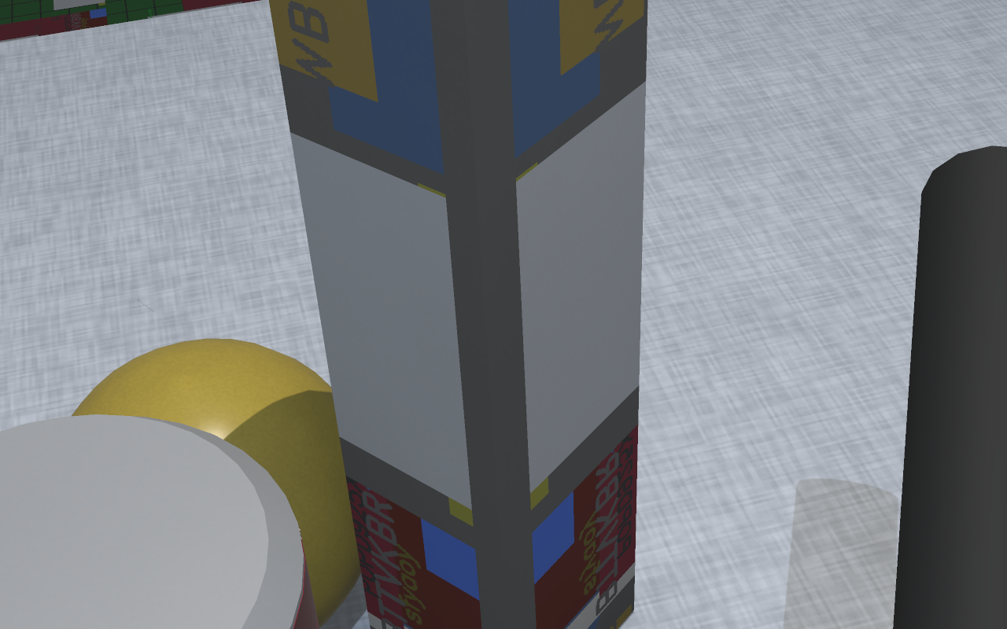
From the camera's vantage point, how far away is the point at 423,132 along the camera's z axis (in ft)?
0.697

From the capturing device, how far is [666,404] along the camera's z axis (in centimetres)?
38.1

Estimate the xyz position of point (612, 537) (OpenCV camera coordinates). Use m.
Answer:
(0.023, 0.047, 0.303)

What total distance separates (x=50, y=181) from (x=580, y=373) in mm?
273

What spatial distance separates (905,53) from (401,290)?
33.1cm

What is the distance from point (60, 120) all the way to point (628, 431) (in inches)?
11.57

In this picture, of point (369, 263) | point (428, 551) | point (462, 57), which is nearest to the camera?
point (462, 57)

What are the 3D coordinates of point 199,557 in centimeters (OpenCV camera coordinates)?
(-3.9, 3.1, 18.7)

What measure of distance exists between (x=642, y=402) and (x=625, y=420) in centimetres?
9.8

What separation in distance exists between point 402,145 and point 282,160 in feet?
0.883

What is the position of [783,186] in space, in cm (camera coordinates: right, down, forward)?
(8.8, -4.0, 45.5)

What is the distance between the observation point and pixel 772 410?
14.88 inches

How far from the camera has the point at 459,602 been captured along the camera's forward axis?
0.283 metres

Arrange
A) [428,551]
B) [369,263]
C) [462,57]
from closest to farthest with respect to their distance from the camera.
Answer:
[462,57] → [369,263] → [428,551]

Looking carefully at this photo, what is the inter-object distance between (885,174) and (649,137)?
3.02 inches

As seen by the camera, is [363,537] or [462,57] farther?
[363,537]

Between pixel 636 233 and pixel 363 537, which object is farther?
pixel 363 537

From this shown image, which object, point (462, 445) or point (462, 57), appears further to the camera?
point (462, 445)

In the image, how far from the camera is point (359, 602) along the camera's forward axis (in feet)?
1.099

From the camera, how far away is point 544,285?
0.239 meters

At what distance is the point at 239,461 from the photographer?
0.201 m

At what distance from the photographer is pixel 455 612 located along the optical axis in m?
0.286

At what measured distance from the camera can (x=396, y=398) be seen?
0.257 meters
